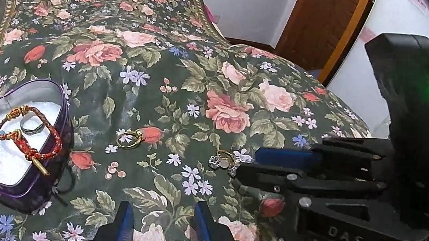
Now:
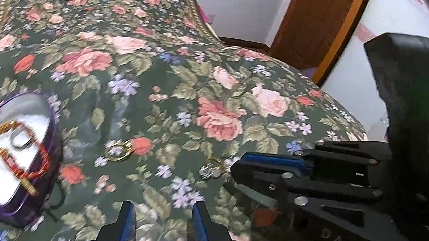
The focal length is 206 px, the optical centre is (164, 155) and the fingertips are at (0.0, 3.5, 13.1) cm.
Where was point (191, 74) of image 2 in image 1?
[200, 68]
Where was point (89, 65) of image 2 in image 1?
[100, 56]
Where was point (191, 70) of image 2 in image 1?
[200, 64]
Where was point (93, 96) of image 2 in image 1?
[105, 85]
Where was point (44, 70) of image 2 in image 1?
[54, 60]
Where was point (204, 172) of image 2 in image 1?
[213, 161]
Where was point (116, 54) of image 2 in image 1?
[126, 47]
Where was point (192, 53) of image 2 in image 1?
[201, 48]
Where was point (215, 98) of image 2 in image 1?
[223, 92]
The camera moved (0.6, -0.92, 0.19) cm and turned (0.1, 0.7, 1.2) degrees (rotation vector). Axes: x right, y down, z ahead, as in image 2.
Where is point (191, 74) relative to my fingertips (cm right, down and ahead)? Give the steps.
In image 1: (200, 68)
Lens distortion: small
Corrected for the turn = (200, 68) rotated by (-0.1, -0.7, -1.2) degrees = (196, 68)
Disparity in y = 68 − 74 = -6 px, too small to triangulate
Estimated depth ≈ 22.4 cm
Right of the camera ≈ 3.1 cm
Down from the camera ≈ -9.4 cm
From the fingertips = (right, down, depth) − fingertips = (3.1, -9.4, 22.4) − (0.0, 3.5, 13.1) = (3.1, -12.9, 9.3) cm
Between the fingers? no
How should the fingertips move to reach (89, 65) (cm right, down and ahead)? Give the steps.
In image 1: (100, 56)
Lens distortion: too large to triangulate
Estimated depth ≈ 18.9 cm
Right of the camera ≈ -7.9 cm
Down from the camera ≈ -9.4 cm
From the fingertips = (right, down, depth) − fingertips = (-7.9, -9.4, 18.9) − (0.0, 3.5, 13.1) = (-7.9, -12.9, 5.8) cm
Between the fingers? no
